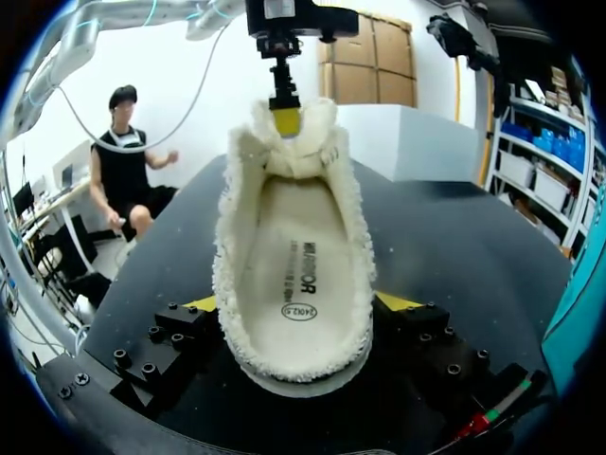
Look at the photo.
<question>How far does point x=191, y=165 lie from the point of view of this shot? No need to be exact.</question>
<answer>136 cm.</answer>
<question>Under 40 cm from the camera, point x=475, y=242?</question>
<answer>Yes.</answer>
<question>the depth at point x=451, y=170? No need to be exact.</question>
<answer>35 cm.</answer>
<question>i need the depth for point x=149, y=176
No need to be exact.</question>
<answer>131 cm.</answer>
